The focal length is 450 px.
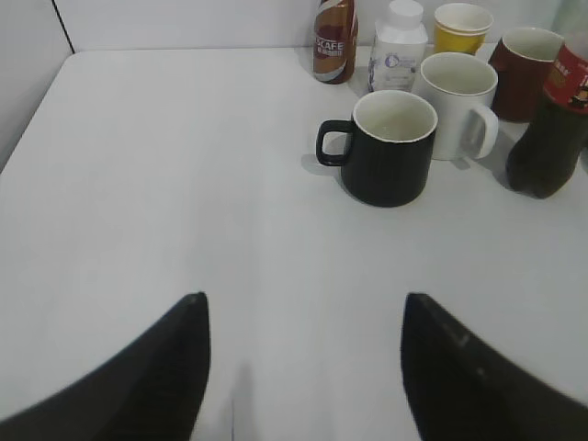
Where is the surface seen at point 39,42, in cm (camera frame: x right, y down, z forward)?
(-32.3, -20.7, 58.0)

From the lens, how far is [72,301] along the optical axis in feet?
1.256

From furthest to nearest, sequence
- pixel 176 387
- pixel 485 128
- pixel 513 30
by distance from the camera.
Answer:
pixel 513 30
pixel 485 128
pixel 176 387

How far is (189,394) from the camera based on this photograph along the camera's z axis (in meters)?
0.103

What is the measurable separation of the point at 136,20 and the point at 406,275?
0.498 metres

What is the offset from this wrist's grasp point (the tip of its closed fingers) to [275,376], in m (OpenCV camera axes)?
(-0.017, 0.097, 0.222)

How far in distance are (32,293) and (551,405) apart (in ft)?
1.359

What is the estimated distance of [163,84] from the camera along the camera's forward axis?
1.976 ft

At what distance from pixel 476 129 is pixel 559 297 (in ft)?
0.588

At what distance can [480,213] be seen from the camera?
0.454 metres

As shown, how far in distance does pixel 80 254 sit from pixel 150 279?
0.242 feet

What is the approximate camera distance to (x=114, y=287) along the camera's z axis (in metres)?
0.393

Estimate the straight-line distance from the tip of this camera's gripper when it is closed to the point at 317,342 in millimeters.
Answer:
253

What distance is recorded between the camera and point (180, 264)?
410mm

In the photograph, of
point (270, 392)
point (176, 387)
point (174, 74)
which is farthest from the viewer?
point (174, 74)

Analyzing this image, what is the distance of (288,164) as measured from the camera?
501 mm

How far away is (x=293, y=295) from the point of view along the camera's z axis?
1.277 ft

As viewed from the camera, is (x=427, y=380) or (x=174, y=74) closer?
(x=427, y=380)

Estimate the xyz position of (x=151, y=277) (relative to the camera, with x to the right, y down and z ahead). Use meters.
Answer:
(-0.126, 0.063, 0.400)

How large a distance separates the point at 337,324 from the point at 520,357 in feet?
0.466

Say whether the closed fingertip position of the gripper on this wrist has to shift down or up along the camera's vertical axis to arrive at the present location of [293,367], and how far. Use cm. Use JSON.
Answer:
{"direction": "down", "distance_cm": 9.3}

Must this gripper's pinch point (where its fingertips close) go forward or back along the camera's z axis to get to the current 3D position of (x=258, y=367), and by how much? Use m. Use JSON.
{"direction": "forward", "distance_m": 0.226}

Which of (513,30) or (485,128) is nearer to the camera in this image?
(485,128)

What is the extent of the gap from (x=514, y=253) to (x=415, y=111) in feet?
0.539

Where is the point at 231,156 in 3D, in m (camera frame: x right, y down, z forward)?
(-0.071, -0.055, 0.509)

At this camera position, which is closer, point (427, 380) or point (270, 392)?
point (427, 380)

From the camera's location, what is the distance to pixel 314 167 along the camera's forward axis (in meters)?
0.498
